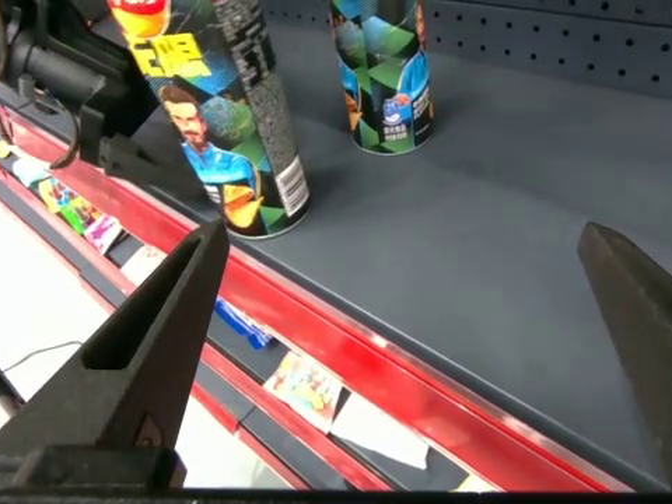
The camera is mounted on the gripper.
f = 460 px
The distance between the lens and the spot at (560, 133) is thirteen inches.
The distance between the lens and the grey shelf at (522, 182) is twelve inches.
The distance between the lens and the spot at (44, 368) is fifty-seven inches.
The distance between the lens and the spot at (192, 32) is eight inches.
The distance between the lens and the spot at (584, 107) is fourteen inches.
